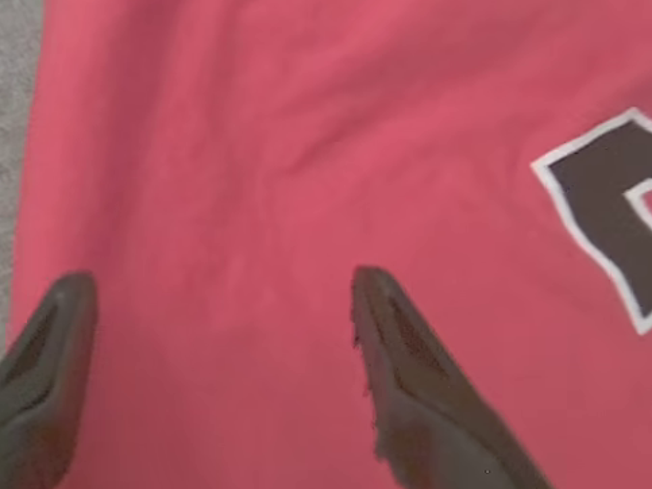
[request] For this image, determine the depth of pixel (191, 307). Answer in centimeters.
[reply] I'd say 11.8 centimeters.
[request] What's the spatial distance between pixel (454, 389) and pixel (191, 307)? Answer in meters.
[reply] 0.053 meters or so.
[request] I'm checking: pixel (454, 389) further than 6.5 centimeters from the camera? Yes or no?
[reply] Yes.
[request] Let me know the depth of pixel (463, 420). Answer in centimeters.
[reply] Depth: 8.0 centimeters.
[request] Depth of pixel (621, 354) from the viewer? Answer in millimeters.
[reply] Looks like 144 millimeters.
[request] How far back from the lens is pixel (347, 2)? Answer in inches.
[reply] It's roughly 5.6 inches from the lens.
